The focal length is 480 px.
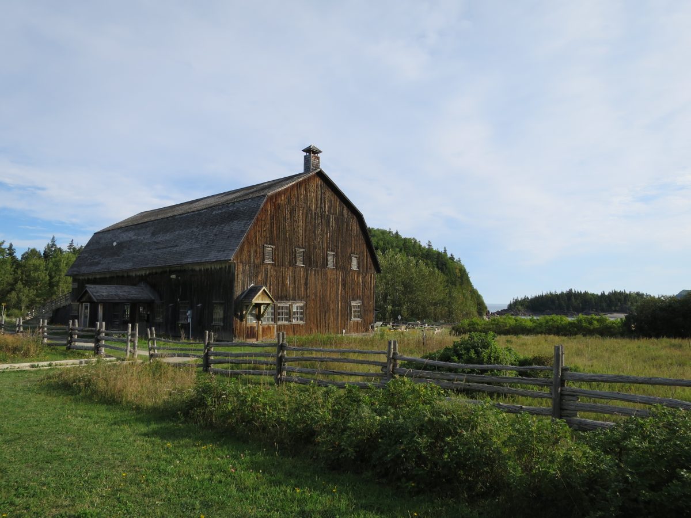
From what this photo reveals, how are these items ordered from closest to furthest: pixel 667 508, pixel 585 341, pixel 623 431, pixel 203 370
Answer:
pixel 667 508 → pixel 623 431 → pixel 203 370 → pixel 585 341

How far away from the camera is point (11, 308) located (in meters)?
60.0

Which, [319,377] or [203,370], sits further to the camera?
[203,370]

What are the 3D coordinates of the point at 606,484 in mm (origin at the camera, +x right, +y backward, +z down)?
(2374, -4383, 2050)

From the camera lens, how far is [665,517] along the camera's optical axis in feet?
12.8

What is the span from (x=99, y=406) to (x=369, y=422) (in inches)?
269

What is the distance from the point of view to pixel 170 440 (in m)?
7.71

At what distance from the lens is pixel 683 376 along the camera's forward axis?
11.6m

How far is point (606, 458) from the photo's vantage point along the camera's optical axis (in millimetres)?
4473

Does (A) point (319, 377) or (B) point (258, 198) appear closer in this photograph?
(A) point (319, 377)

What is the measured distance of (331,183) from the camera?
28.5 meters

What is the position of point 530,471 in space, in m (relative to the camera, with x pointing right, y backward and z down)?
(1.92, -4.99, 2.20)

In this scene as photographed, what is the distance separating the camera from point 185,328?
26219 millimetres

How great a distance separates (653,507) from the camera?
3969 mm

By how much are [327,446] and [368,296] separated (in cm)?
2500

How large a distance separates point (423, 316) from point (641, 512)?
5482cm

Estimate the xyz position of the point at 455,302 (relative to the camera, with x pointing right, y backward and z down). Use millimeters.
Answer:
(15127, -66125, 5964)

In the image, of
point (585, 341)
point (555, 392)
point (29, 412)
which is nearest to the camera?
point (555, 392)

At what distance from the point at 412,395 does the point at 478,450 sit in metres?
1.65

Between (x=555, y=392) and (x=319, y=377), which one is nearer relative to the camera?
(x=555, y=392)

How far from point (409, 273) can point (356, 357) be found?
42.1 m

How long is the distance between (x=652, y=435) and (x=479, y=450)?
1.69m

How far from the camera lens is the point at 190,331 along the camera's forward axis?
25.8m
